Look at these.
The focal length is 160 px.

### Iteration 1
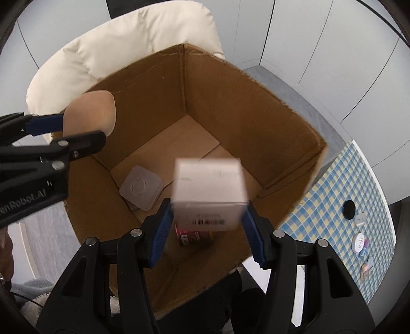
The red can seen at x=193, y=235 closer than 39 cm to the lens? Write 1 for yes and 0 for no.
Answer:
1
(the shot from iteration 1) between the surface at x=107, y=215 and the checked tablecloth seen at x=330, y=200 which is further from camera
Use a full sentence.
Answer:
When the surface at x=107, y=215 and the checked tablecloth seen at x=330, y=200 are compared by camera distance, the farther is the checked tablecloth seen at x=330, y=200.

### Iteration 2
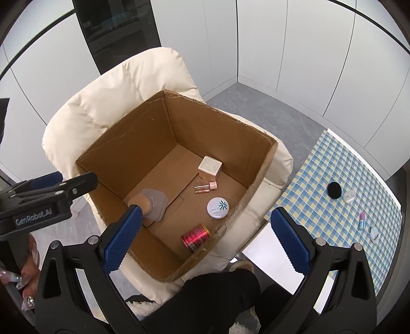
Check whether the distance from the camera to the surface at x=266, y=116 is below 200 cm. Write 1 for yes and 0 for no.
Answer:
1

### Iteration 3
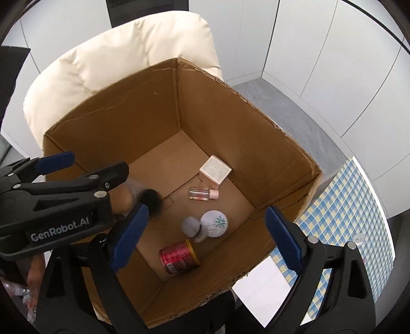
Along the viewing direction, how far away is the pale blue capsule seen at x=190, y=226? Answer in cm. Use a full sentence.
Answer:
Seen from the camera, the pale blue capsule seen at x=190, y=226 lies at a depth of 29.8 cm.
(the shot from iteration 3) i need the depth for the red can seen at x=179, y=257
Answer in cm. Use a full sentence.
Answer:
Measured from the camera, the red can seen at x=179, y=257 is 23.7 cm away.
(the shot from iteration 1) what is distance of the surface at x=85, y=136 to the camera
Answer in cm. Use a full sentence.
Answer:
By my estimate, the surface at x=85, y=136 is 9.2 cm from the camera.
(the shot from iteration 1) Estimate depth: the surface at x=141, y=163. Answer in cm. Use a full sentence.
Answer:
The depth of the surface at x=141, y=163 is 36.4 cm.
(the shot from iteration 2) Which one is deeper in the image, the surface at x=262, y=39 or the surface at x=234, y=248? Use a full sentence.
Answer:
Between the surface at x=234, y=248 and the surface at x=262, y=39, the more distant from the lens is the surface at x=262, y=39.
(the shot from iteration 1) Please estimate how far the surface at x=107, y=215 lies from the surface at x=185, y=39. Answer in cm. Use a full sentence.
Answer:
A string stretched from the surface at x=107, y=215 to the surface at x=185, y=39 would measure 39.3 cm.
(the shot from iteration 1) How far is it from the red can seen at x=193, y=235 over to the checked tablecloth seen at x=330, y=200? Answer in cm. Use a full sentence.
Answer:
In the real scene, the red can seen at x=193, y=235 and the checked tablecloth seen at x=330, y=200 are separated by 33.3 cm, point to point.
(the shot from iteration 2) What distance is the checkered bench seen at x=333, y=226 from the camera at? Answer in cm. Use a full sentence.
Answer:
Seen from the camera, the checkered bench seen at x=333, y=226 lies at a depth of 29.5 cm.
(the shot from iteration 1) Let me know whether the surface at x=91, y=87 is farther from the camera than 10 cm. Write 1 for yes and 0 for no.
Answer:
1
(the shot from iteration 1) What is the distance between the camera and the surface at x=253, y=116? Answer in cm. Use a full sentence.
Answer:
Seen from the camera, the surface at x=253, y=116 lies at a depth of 23.5 cm.
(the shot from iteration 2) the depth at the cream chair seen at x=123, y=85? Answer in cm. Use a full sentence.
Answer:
The camera is separated from the cream chair seen at x=123, y=85 by 37.3 cm.
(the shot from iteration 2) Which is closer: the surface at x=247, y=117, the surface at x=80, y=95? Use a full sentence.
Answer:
The nearer to the camera, of the surface at x=247, y=117 and the surface at x=80, y=95, is the surface at x=80, y=95.
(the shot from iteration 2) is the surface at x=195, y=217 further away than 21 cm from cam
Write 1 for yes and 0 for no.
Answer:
1
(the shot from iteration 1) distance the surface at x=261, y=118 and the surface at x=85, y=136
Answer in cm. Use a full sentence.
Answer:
The Euclidean distance from the surface at x=261, y=118 to the surface at x=85, y=136 measures 22.4 cm.
